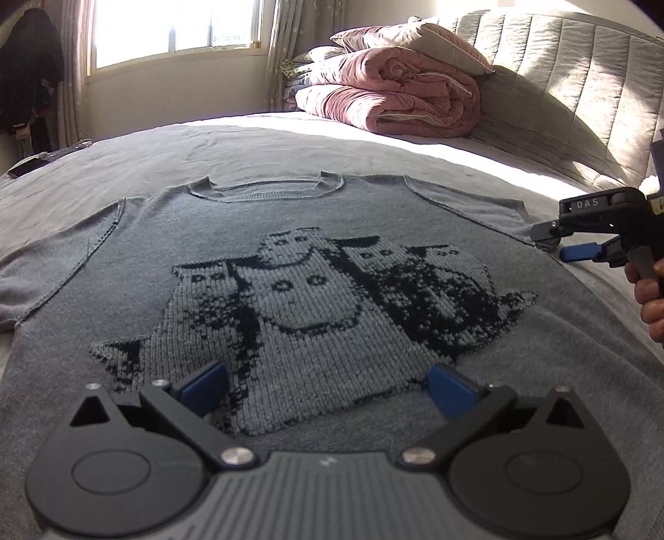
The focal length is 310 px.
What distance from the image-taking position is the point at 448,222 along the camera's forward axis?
1.001ft

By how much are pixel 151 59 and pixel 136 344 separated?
2.52m

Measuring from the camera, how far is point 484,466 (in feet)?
0.17

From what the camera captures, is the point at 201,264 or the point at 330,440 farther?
the point at 201,264

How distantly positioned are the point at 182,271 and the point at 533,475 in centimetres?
21.9

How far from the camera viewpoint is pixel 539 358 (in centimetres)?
15.4

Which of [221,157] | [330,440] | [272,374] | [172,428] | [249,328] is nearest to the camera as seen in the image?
[172,428]

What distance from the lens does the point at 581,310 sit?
0.19 m

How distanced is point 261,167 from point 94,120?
2.25 m

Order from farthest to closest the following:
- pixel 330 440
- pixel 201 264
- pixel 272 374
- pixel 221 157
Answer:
pixel 221 157 > pixel 201 264 > pixel 272 374 > pixel 330 440

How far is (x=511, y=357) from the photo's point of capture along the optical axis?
155 millimetres

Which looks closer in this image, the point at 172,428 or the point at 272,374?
the point at 172,428

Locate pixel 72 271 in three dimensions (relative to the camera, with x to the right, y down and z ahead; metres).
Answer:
(-0.215, -0.018, 0.196)

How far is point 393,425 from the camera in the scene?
120 mm

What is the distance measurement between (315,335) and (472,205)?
314 mm

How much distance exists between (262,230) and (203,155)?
0.38 meters

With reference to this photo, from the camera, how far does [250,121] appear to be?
98.2 cm

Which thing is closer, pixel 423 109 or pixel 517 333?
pixel 517 333

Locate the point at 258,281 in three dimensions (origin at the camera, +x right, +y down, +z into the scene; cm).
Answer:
(-4.4, -0.6, 19.7)

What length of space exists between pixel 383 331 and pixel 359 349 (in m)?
0.02

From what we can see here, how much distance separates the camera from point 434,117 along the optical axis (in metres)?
0.88

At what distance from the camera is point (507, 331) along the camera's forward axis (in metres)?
0.17

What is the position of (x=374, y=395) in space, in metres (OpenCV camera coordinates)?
(0.021, 0.046, 0.133)
